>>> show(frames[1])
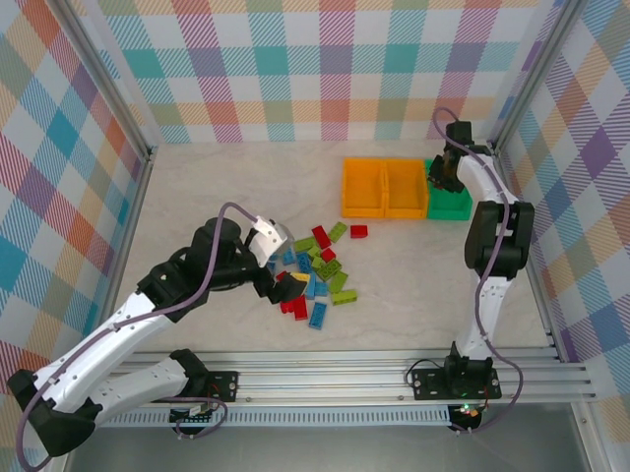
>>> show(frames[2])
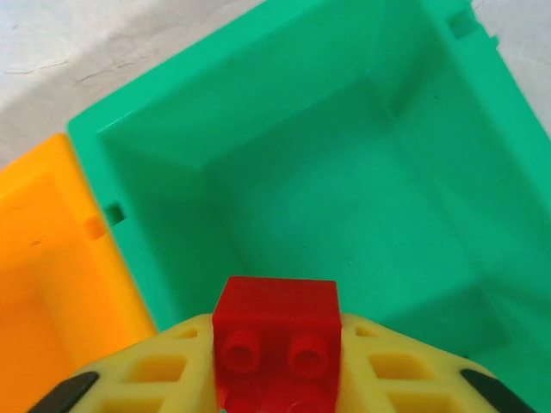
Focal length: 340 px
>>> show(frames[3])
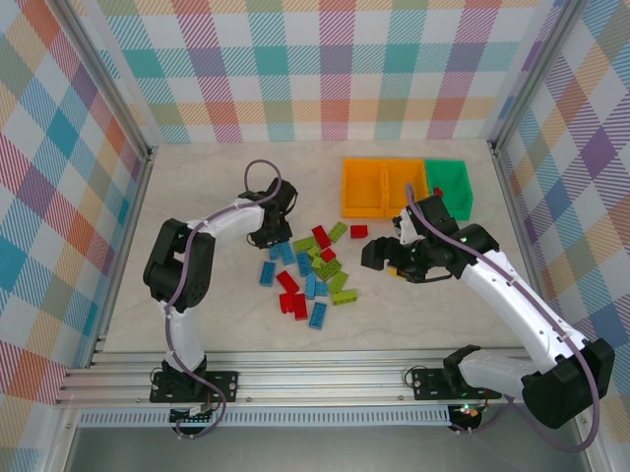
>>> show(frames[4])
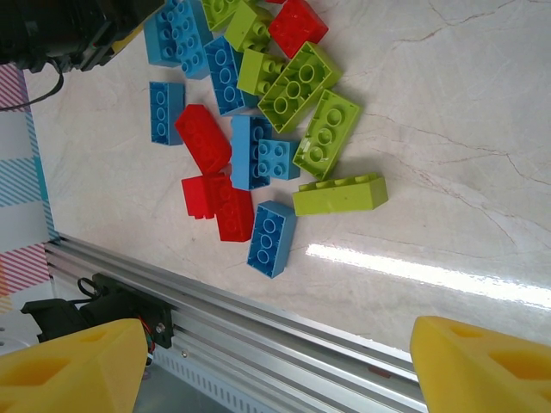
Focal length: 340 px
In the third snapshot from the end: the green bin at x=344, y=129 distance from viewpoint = 16.6 cm
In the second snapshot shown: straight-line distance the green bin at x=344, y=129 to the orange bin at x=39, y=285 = 19.3 cm
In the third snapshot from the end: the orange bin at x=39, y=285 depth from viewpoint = 19.5 cm
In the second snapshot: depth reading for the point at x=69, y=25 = 19.8 cm
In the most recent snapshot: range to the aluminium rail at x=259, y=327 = 37.5 cm
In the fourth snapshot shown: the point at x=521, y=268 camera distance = 21.3 cm
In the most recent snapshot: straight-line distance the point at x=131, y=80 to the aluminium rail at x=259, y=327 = 32.9 cm
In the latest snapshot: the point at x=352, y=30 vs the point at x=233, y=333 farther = the point at x=233, y=333
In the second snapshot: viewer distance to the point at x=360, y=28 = 11.7 cm
